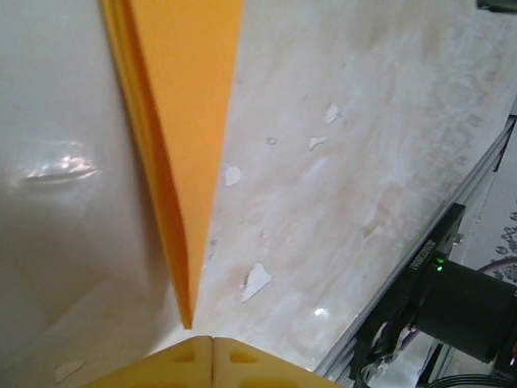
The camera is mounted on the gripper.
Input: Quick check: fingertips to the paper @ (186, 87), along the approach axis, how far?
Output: 5 mm
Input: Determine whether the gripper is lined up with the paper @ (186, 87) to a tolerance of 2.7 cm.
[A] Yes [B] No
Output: B
